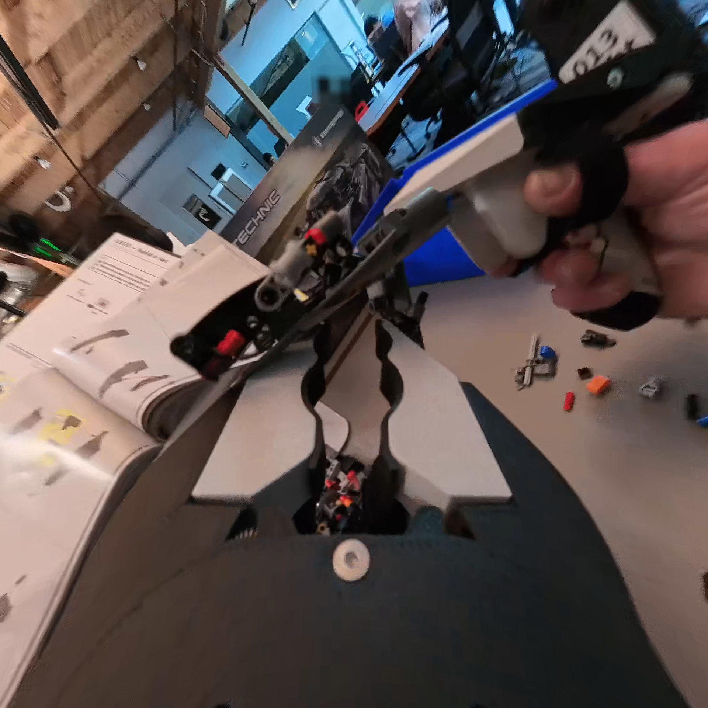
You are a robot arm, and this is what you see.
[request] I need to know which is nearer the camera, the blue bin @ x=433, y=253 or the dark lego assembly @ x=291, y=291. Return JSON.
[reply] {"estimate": "dark lego assembly"}
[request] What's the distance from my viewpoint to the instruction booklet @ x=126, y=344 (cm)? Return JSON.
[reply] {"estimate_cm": 32.9}
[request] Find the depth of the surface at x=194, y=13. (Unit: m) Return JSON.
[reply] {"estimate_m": 4.737}
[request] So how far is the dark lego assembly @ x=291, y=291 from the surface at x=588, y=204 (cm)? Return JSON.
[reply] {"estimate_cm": 13.9}
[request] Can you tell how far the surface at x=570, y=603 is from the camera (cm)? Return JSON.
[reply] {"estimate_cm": 4.7}
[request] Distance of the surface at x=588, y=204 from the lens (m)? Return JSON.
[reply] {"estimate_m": 0.132}
